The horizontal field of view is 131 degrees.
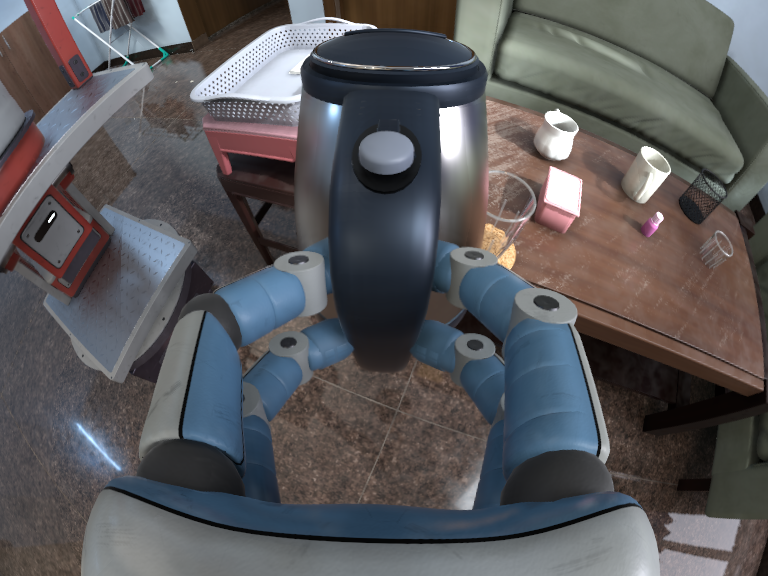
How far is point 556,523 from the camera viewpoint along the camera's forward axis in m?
0.03

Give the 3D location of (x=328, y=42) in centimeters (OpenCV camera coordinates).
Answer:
(-3.2, -14.1, 15.5)

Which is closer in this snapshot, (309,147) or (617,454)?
(309,147)

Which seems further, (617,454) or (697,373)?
(617,454)

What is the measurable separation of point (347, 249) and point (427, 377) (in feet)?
2.64

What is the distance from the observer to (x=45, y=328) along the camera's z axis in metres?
0.93

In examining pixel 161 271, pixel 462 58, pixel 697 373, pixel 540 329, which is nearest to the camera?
pixel 540 329

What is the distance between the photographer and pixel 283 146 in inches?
20.54

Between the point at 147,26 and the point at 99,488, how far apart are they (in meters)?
3.35

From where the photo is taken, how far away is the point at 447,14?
4.643 ft

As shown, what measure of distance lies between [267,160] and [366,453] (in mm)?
731

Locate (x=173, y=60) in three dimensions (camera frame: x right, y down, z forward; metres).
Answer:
(-1.762, -1.904, 1.960)

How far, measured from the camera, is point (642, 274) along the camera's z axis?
45.7 cm

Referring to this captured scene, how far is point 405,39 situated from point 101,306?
0.93 m

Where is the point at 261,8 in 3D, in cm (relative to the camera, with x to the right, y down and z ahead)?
(-122.6, -279.7, 237.6)

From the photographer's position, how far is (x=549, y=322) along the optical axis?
72mm

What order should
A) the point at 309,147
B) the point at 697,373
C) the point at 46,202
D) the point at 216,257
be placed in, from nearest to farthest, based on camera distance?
1. the point at 309,147
2. the point at 46,202
3. the point at 697,373
4. the point at 216,257

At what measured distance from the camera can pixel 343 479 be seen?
0.74 meters

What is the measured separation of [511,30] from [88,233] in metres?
1.29

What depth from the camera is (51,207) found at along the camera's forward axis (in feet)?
0.96

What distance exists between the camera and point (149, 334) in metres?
0.67

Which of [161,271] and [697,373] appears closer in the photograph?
[697,373]

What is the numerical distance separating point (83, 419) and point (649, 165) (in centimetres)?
172.1
